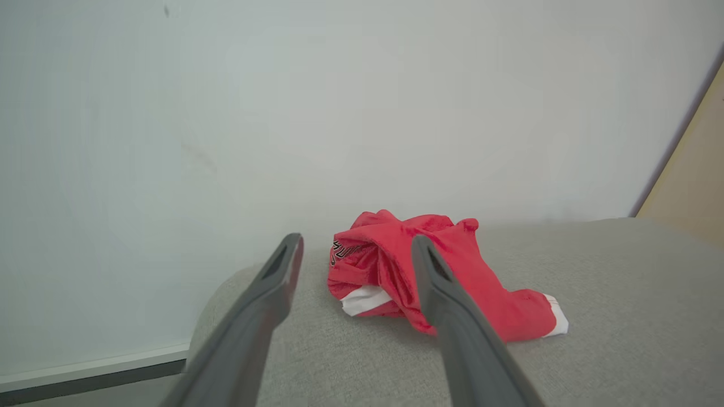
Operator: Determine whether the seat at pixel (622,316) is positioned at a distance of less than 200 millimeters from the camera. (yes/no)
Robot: no
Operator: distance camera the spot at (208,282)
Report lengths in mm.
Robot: 474 millimeters
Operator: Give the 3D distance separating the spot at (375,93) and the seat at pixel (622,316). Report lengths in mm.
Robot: 418 millimeters
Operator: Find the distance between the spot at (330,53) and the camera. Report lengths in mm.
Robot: 370 millimeters
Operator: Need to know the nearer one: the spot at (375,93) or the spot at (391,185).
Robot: the spot at (375,93)
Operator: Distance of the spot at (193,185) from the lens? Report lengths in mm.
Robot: 391 millimeters
